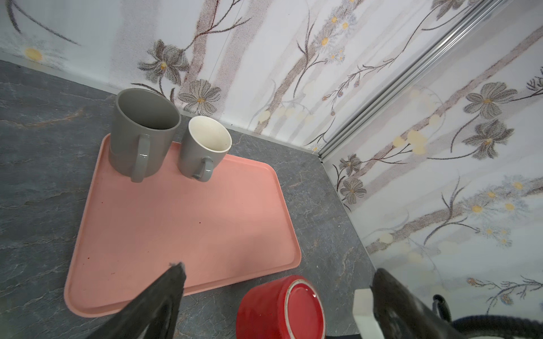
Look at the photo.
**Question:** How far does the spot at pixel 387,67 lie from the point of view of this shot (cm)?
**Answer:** About 66.2 cm

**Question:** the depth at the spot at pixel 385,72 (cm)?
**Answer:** About 67.7 cm

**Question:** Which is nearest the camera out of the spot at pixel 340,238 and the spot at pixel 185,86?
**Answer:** The spot at pixel 185,86

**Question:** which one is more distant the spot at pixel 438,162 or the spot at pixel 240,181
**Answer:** The spot at pixel 438,162

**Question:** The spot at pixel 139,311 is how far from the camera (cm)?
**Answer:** About 7.0 cm

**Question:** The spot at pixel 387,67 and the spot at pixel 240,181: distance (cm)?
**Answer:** About 62.6 cm

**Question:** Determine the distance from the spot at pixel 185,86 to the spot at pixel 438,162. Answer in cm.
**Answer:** About 78.3 cm

